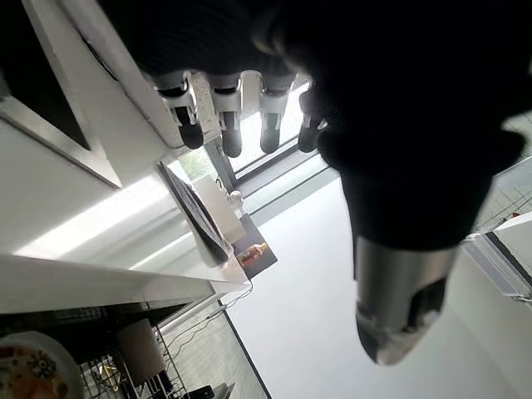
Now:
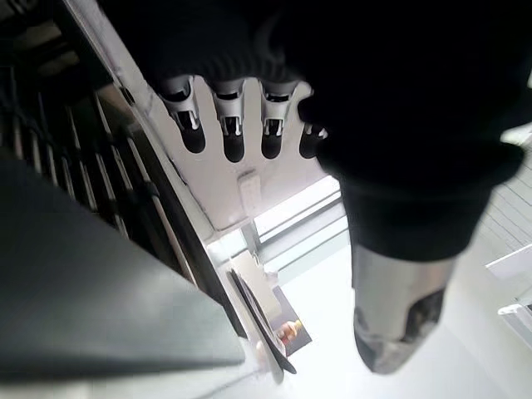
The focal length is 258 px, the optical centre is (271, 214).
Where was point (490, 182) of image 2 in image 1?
on the gripper
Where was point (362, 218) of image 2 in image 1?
on the gripper
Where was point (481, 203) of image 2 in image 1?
on the gripper
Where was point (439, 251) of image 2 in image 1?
on the gripper
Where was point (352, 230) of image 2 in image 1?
on the gripper
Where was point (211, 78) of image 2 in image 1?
on the gripper
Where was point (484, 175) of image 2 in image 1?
on the gripper
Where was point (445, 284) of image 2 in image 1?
on the gripper
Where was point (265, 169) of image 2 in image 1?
hidden
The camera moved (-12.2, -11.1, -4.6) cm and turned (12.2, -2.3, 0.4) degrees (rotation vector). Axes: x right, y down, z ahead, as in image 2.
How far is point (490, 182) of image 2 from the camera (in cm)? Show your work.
Match in image 1: it moves with the camera, so can't triangulate
Depth ~ 5.5 cm
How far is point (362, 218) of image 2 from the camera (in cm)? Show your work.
Match in image 1: it moves with the camera, so can't triangulate
Depth ~ 6.5 cm
